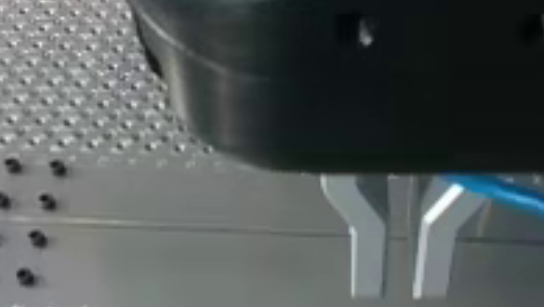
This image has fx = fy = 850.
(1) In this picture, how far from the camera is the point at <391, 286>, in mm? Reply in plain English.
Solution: 515 mm.
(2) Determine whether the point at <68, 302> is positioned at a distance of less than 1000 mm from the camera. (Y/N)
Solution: Y.
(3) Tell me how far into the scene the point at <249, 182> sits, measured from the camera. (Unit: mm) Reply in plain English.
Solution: It's 579 mm away.
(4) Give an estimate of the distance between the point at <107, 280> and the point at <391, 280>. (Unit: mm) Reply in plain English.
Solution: Looks like 176 mm.
